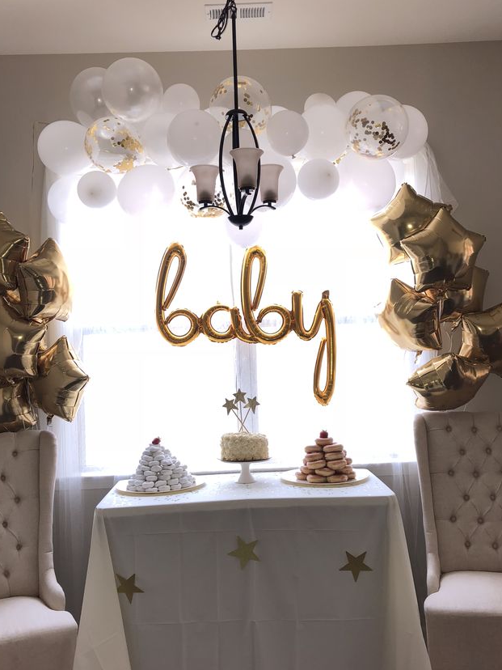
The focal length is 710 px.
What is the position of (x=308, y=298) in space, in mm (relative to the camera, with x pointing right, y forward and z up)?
(265, 3296, 166)

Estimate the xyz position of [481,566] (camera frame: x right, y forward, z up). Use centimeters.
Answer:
(91, 283, -92)

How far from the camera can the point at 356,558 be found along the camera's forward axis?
2.57 meters

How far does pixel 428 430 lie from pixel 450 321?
0.47 m

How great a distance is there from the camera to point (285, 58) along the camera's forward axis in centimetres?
330

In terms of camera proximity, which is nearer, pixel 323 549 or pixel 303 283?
pixel 323 549

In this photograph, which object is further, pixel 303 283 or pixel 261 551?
pixel 303 283

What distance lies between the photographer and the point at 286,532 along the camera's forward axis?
2592 millimetres

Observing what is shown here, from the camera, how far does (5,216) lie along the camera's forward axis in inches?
125

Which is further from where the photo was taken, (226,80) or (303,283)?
(303,283)

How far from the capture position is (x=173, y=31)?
121 inches

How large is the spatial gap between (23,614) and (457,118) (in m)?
2.77

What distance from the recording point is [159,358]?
328 cm

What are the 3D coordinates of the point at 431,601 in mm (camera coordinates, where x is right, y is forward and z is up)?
(639, 2523, -945)

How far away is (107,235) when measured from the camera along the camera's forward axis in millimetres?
3247

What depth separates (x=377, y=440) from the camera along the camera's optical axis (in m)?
3.29

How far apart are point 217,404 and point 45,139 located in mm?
1374

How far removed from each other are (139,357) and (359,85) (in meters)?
1.61

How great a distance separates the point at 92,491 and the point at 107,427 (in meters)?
0.29

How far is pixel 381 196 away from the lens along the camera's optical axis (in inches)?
109

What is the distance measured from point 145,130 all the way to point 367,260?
4.05 ft
